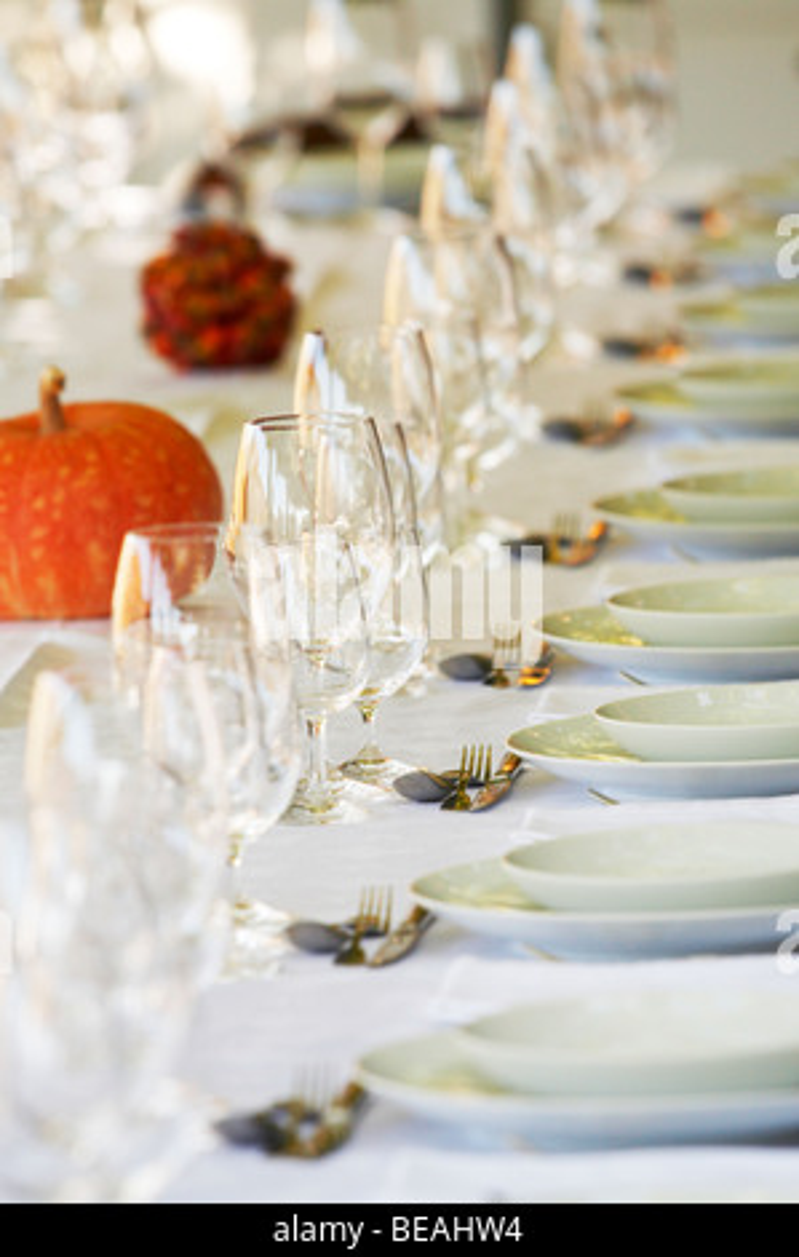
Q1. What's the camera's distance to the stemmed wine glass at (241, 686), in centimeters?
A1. 163.1 centimeters

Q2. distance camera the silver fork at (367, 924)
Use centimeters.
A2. 170.8 centimeters

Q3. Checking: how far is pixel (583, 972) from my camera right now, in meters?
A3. 1.625 meters

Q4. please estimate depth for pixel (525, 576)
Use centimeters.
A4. 243.2 centimeters

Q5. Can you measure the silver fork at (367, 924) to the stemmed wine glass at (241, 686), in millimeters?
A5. 154 millimeters

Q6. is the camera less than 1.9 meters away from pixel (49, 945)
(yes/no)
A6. yes

